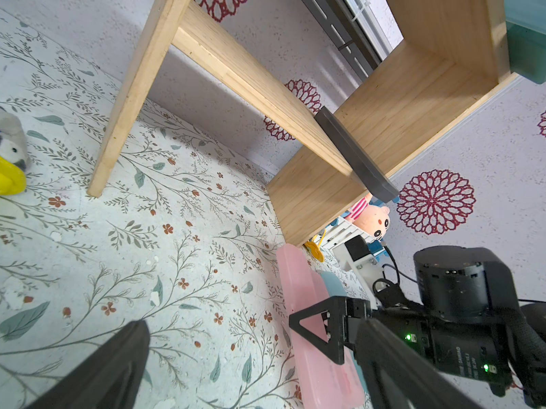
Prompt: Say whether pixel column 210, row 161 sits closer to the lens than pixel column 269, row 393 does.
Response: No.

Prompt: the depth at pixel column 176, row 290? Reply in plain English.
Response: About 27.6 cm.

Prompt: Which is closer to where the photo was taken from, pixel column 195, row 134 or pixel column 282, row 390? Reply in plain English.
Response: Pixel column 282, row 390 is the nearer one.

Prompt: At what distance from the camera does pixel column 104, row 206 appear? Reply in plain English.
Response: Looks like 27.1 cm.

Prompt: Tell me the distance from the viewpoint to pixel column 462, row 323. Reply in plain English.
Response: The depth is 24.1 cm.

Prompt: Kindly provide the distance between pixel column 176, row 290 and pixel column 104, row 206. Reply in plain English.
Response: About 13.2 cm.

